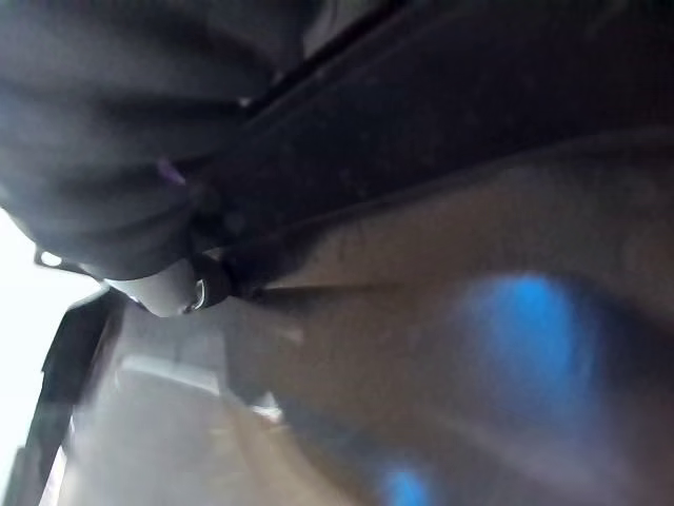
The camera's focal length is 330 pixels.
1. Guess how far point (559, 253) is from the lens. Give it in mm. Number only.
70
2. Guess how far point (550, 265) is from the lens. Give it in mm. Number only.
72
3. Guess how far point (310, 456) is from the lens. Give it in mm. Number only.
114
